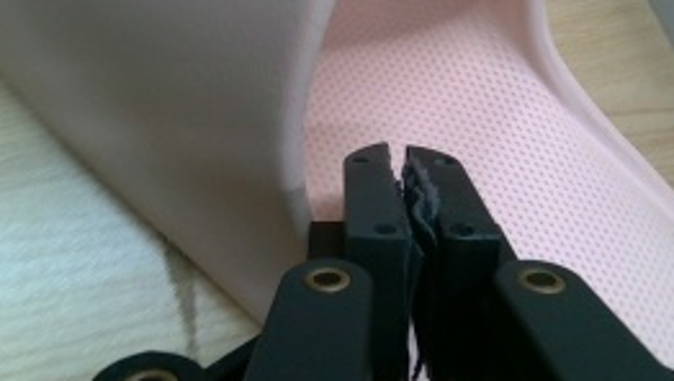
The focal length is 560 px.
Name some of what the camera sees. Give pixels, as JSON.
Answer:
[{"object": "pink slipper", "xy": [515, 173]}]

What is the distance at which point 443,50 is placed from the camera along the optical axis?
155 millimetres

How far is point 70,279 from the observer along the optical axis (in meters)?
0.118

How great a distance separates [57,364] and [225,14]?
0.077m

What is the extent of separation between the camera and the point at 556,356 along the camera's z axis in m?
0.059

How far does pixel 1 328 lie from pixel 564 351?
105 mm

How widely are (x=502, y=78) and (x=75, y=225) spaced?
11.6cm

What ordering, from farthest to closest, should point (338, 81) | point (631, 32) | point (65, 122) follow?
1. point (631, 32)
2. point (338, 81)
3. point (65, 122)

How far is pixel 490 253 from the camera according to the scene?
7.9cm

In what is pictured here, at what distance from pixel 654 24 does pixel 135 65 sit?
0.188 metres

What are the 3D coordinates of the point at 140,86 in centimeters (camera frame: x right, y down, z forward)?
(-3.6, -1.9, 10.2)

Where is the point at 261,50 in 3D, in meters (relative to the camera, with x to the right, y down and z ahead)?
(-0.012, -0.022, 0.087)

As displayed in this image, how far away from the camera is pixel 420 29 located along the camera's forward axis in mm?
155

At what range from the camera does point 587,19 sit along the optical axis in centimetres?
19.2

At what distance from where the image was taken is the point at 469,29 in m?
0.157

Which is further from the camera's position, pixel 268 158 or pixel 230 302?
pixel 230 302

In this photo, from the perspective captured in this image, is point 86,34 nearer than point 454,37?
Yes

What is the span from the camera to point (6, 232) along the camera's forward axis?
0.382 feet
